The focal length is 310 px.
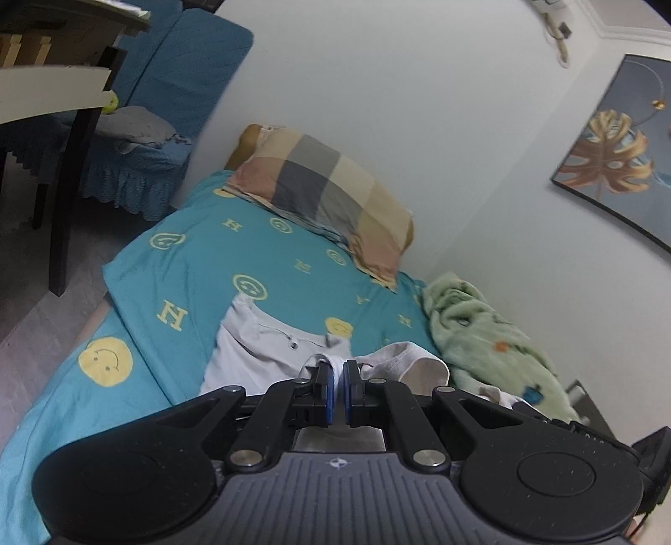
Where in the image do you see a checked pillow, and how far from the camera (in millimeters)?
(327, 201), 1052 millimeters

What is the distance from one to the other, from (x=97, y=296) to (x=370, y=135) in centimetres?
118.4

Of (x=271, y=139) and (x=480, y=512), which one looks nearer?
(x=480, y=512)

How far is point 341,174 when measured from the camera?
1092 mm

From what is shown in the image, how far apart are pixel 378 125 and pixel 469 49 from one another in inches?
23.61

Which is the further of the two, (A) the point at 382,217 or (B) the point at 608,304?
(A) the point at 382,217

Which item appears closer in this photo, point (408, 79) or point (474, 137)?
point (408, 79)

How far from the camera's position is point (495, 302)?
1.16 m

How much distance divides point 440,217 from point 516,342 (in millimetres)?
903

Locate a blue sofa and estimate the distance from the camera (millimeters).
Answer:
(167,105), 935 millimeters

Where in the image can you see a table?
[55,84]

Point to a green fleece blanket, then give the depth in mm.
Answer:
[477,331], 759 mm

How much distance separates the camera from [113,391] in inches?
10.64

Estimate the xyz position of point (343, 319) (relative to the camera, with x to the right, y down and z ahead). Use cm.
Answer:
(1.0, 5.8, 71.3)

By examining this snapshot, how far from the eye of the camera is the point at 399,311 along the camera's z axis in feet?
3.23

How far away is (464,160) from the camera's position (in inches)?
50.69

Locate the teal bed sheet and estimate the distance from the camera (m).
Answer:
(197, 268), 0.528 m

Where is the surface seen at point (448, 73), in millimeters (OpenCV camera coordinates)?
(472, -955, 1058)

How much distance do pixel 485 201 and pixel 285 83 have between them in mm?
1086

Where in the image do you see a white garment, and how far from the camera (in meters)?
(260, 351), 0.443 meters

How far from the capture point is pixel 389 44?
38.54 inches

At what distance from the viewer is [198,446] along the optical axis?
63 mm

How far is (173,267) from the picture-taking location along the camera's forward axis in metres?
0.49
